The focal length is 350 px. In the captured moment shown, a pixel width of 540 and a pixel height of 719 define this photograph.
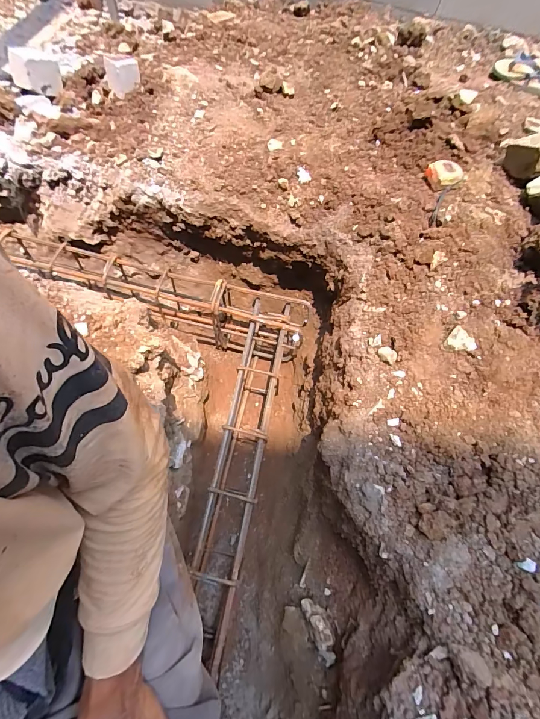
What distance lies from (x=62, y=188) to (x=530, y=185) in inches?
50.36

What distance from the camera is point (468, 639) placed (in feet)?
1.59

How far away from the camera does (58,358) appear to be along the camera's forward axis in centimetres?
18.0

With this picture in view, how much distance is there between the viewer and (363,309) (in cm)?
79.1

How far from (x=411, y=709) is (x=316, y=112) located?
1.43 metres

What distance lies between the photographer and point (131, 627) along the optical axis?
1.063 feet

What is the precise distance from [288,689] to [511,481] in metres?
0.60

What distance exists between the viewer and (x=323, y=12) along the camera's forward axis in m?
1.41

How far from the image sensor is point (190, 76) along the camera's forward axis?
3.726ft

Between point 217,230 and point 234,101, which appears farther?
point 234,101

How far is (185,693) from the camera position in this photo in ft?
1.28

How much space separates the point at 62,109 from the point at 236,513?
143.7 cm

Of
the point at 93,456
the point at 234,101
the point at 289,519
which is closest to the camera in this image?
the point at 93,456

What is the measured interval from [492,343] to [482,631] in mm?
467

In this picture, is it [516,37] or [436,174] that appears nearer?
[436,174]

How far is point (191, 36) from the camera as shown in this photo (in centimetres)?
136.3

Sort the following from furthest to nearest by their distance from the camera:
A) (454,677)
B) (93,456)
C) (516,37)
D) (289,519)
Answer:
1. (516,37)
2. (289,519)
3. (454,677)
4. (93,456)

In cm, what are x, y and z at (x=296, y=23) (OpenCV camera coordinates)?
(11.0, -138.0, 142.3)

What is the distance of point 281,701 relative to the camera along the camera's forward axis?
2.299 feet

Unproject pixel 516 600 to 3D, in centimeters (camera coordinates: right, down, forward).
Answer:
(36.0, 35.3, 50.7)

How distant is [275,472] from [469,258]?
72.5cm

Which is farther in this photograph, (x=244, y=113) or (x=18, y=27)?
(x=18, y=27)

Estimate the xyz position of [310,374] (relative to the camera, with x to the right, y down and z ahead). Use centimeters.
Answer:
(11.4, 4.4, 98.6)
